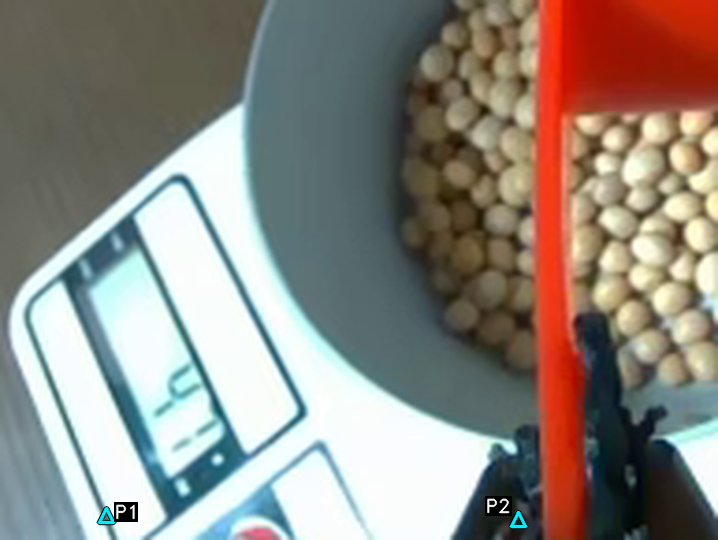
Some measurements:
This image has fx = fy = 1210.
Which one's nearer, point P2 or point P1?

point P2

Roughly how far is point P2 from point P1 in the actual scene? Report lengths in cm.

21 cm

